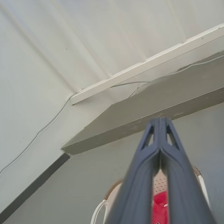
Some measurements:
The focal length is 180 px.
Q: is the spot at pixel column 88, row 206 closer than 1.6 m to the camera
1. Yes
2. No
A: 1.
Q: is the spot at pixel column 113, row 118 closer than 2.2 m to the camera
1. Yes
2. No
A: 1.
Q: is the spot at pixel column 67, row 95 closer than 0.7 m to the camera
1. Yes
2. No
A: 2.
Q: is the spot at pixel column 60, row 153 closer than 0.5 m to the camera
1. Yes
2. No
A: 2.
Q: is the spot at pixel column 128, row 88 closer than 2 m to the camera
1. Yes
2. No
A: 1.
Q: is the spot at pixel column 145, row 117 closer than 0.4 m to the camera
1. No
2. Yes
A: 1.
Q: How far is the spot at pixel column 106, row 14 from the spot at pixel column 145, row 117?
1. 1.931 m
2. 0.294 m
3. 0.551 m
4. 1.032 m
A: 3.
